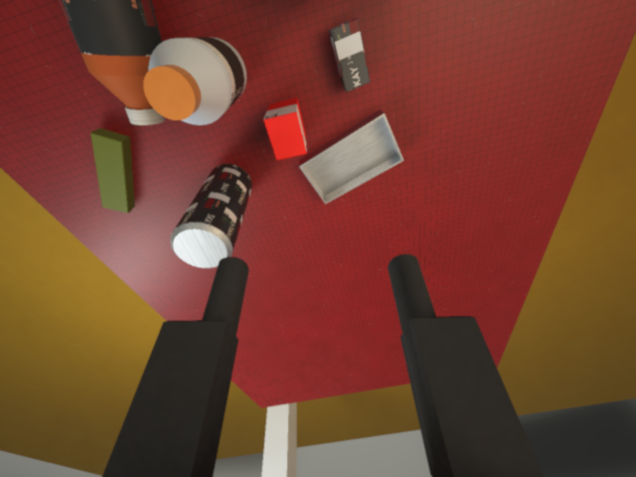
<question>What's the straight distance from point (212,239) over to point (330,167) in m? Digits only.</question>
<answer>0.175</answer>
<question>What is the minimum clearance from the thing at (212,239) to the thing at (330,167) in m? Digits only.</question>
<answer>0.066</answer>
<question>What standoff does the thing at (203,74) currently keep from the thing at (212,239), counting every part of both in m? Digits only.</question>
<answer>0.066</answer>
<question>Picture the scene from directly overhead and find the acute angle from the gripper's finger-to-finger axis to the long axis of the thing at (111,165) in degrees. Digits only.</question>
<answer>69</answer>
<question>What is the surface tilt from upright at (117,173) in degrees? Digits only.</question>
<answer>90</answer>
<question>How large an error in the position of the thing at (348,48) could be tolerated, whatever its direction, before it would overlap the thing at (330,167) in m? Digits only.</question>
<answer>0.034</answer>
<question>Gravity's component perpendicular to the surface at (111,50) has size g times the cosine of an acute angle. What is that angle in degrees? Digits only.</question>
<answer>12</answer>
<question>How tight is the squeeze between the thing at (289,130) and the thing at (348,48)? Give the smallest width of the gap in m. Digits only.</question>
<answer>0.049</answer>
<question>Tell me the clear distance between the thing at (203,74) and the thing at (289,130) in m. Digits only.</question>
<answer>0.029</answer>
